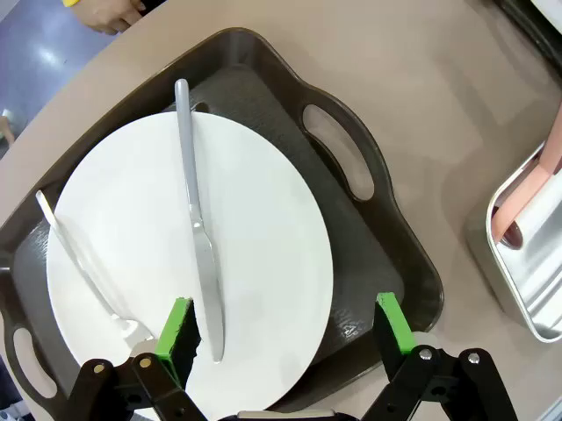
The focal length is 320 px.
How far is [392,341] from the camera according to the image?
107mm

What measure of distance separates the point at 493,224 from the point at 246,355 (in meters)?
0.197

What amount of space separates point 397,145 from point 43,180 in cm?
32.3

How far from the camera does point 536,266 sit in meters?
0.212

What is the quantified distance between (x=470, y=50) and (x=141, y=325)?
15.36 inches

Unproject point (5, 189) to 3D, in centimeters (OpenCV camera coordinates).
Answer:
(-34.1, -3.2, 28.9)

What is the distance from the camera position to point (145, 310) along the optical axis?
23.8 cm

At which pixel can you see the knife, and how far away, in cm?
(198, 227), 23.6 cm

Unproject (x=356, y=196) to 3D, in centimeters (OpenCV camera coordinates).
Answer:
(5.8, -1.5, 23.9)

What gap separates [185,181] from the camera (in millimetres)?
238

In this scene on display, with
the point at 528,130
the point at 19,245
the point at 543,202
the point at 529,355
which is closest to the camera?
the point at 543,202

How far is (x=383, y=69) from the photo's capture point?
0.248m

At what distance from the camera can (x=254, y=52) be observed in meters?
0.245

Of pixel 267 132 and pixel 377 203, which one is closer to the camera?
pixel 377 203

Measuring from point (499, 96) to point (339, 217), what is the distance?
0.641 ft

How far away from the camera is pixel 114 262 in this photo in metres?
0.245

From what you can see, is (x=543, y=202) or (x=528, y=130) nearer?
(x=543, y=202)

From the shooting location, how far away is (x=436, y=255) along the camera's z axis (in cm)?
22.7
